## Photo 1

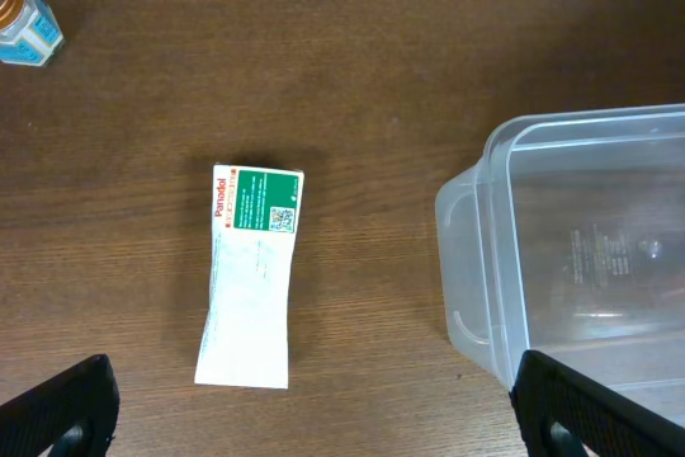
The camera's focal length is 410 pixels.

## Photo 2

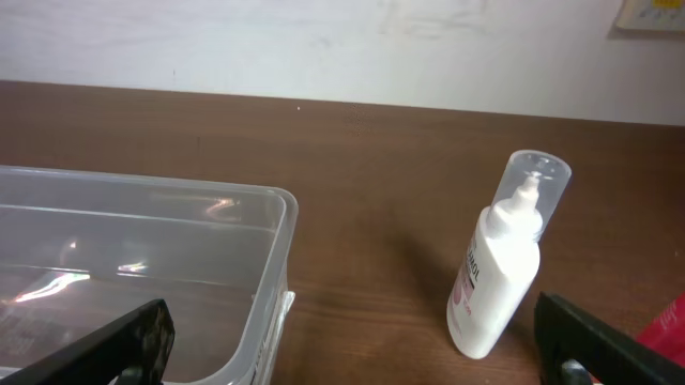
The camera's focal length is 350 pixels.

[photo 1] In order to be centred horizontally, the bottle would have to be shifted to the right.
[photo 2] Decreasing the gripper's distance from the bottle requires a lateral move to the right.
